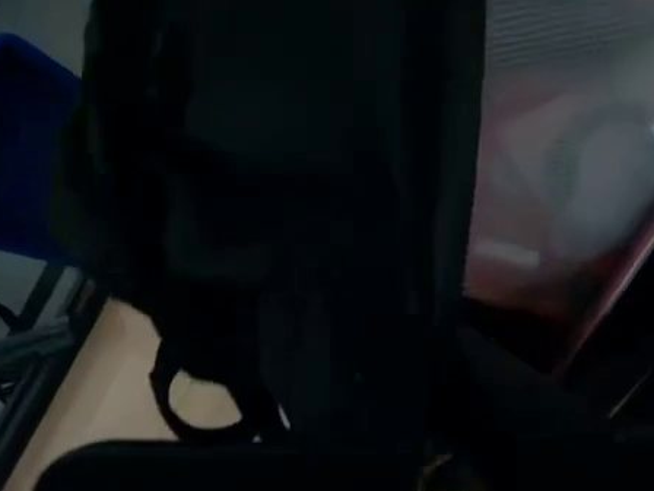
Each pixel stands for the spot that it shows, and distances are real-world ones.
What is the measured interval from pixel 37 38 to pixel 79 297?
5.811 ft

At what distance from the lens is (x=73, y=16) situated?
174.9cm

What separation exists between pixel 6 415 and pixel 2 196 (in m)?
0.967

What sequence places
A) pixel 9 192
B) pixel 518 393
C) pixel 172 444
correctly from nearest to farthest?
pixel 172 444 → pixel 518 393 → pixel 9 192

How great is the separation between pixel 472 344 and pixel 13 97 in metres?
1.299

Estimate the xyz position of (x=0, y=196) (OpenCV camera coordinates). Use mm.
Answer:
(-743, -111, 1170)

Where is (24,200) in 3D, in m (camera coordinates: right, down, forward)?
(-0.722, -0.106, 1.219)

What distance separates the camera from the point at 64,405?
391mm

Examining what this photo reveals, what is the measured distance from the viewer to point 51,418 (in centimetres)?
39.1

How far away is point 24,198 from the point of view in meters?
1.216

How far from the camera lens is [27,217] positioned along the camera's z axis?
1239mm

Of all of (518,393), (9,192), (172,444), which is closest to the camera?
(172,444)

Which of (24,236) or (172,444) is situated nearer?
(172,444)

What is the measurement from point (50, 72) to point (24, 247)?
430 mm

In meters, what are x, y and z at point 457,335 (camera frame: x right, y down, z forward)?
(0.025, 0.017, 0.088)

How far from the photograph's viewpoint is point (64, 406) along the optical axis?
0.391 metres

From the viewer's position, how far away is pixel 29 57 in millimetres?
1113

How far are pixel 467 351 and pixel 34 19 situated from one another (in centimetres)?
217.6

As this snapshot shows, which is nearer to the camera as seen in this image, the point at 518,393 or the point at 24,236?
the point at 518,393

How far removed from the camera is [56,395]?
0.395m

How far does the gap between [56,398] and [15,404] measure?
0.026 m

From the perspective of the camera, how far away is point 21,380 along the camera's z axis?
386 millimetres

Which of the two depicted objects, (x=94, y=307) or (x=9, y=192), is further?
(x=9, y=192)
